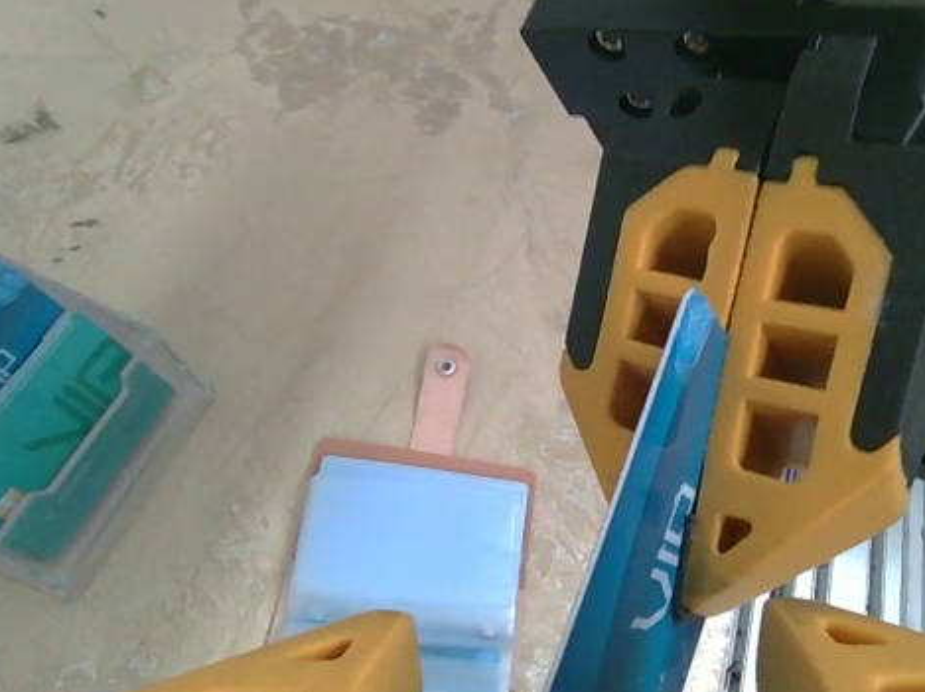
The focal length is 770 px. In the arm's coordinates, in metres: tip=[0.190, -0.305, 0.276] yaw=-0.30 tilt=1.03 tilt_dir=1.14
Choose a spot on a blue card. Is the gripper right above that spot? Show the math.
Blue card: pixel (641, 576)
Going straight down, the gripper lands at: (580, 634)
Offset right in the picture ≈ 0.007 m
Offset up in the picture ≈ 0.007 m
Picture right, in the arm's axes = (cos(yaw), sin(yaw)) = (cos(-0.30), sin(-0.30)) = (0.955, -0.296)
Picture up, in the arm's axes = (-sin(yaw), cos(yaw)) = (0.296, 0.955)
Move = offset right × picture right + offset up × picture up = 0.007 × (0.955, -0.296) + 0.007 × (0.296, 0.955) = (0.009, 0.005) m
Goal = tip + move = (0.190, -0.305) + (0.009, 0.005) = (0.199, -0.300) m
Distance to move = √(0.009² + 0.005²) = 0.010 m
Lined up (within 0.02 m)? 0.010 < 0.02, so yes
